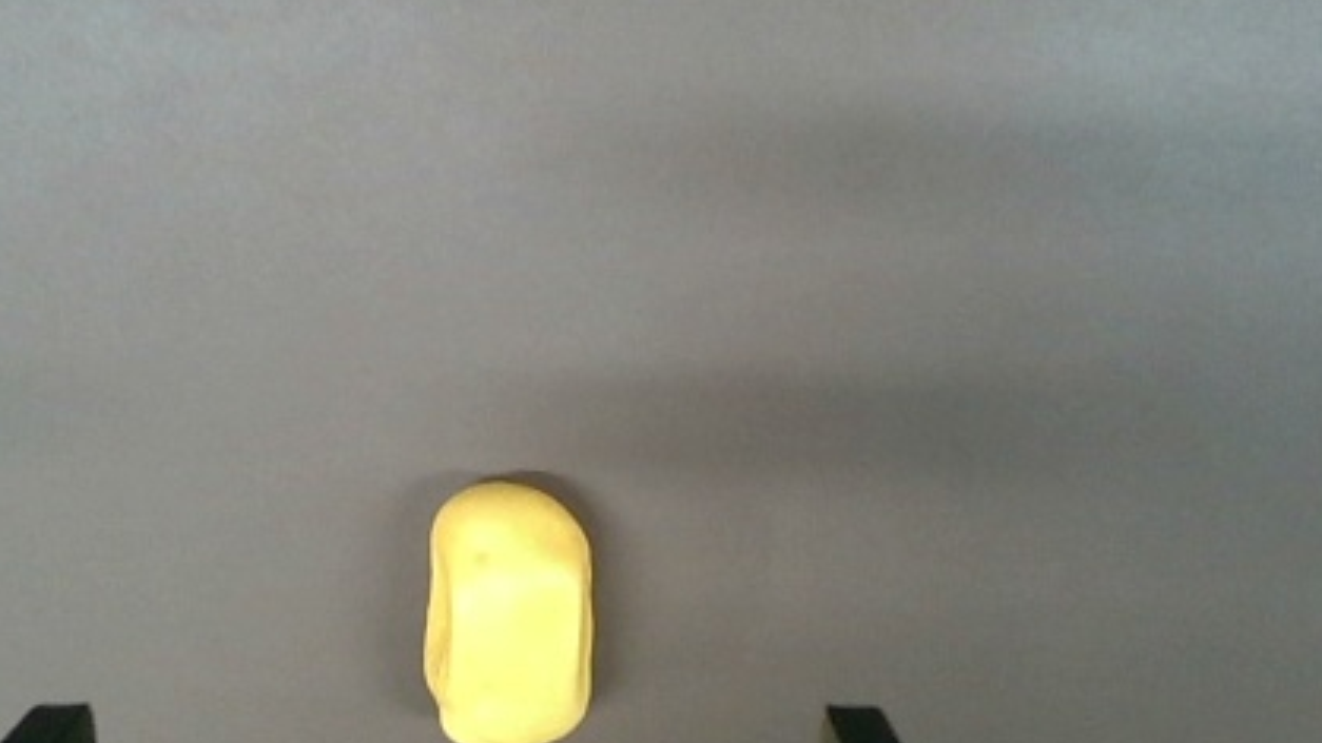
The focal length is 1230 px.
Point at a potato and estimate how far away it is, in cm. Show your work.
Position in the image: (510, 618)
Edge pixels: (425, 618), (596, 618)
Apparent size = 596 - 425 = 171 px
Actual size ≈ 5.4 cm
Depth = focal length × actual size / apparent size = 1230 × 5.4 / 171 = 38.8 cm
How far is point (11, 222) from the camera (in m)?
0.41
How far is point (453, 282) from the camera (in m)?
0.41
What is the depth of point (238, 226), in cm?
40.7
